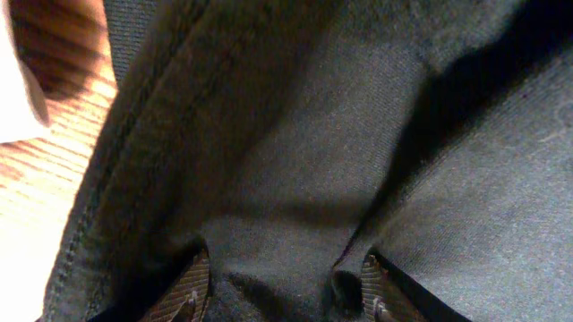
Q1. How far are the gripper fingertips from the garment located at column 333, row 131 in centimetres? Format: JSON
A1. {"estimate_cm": 4.7}

